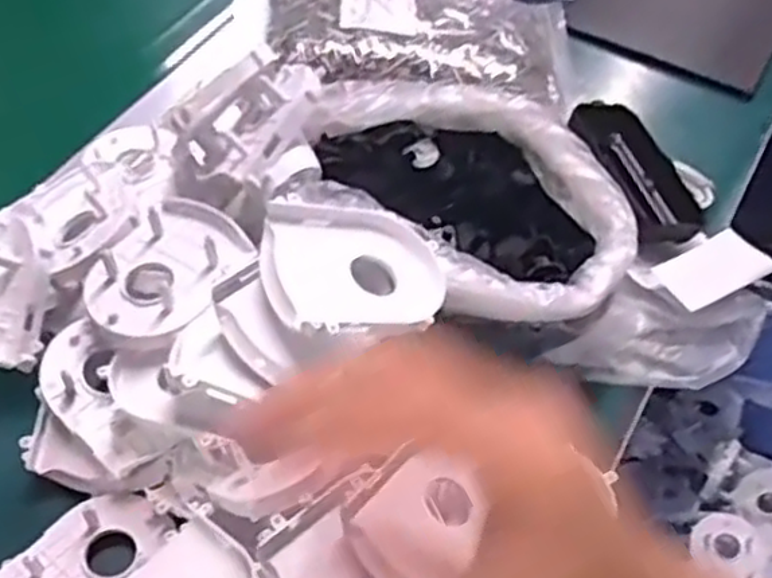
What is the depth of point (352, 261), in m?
0.377
